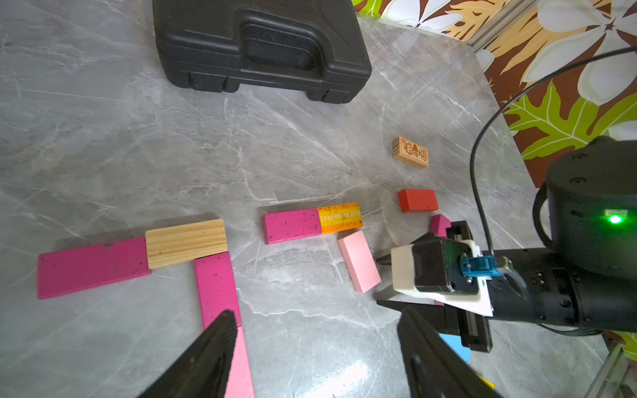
1. Depth to the plain wood block at column 186, row 242, please. Measure in centimetres.
19.0cm
2. The plain wood block at column 186, row 242 — how wide is it in reality in centimetres?
2.9cm
3. How far away does the long magenta block at column 90, row 267 sit from the point where this was shot in centimetres?
16.1cm
4. How far do you reckon the long magenta block at column 90, row 267 is from the plain wood block at column 186, row 242 in centimetres?
6.1cm
